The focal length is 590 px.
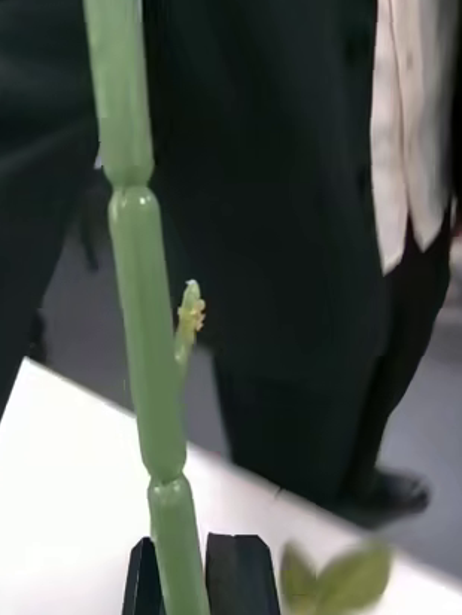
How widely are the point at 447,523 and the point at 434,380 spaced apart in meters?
0.483

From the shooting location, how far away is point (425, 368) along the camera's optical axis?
1831mm

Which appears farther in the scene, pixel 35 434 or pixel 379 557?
pixel 35 434

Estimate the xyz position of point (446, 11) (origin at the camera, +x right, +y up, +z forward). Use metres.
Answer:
(0.181, 0.250, 0.485)

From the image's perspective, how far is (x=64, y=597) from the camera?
0.455m

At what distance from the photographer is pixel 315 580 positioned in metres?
0.462

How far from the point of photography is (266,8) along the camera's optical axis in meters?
0.331

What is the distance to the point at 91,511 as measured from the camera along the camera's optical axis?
1.699 feet

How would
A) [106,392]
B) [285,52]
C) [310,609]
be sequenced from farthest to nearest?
[106,392], [310,609], [285,52]

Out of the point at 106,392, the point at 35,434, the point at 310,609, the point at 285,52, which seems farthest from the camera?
the point at 106,392

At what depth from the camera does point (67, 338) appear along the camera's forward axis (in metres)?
1.961

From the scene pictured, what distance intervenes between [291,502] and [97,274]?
187.8cm

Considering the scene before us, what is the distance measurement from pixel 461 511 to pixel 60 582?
1.203 m

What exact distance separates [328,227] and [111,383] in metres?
1.442

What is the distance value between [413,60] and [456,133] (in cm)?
12.5

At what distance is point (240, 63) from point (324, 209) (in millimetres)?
131

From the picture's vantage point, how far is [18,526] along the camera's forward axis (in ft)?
1.654

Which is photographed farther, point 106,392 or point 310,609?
point 106,392

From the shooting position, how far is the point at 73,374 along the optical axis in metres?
1.821

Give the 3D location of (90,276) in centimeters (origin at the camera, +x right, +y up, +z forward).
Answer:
(-55.9, 12.5, 229.1)

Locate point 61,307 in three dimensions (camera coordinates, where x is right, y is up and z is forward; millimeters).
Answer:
(-621, 1, 2118)

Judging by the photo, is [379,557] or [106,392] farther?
[106,392]

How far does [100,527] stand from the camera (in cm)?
50.4
